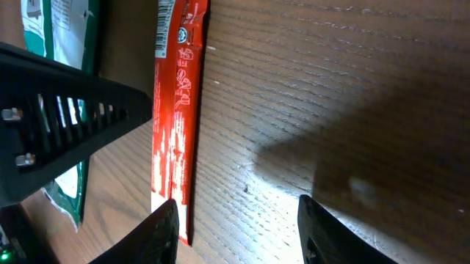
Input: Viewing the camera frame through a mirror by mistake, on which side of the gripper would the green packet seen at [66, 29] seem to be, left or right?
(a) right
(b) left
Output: (a) right
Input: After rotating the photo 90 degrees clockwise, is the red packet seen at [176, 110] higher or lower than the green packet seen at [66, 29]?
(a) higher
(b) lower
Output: (b) lower
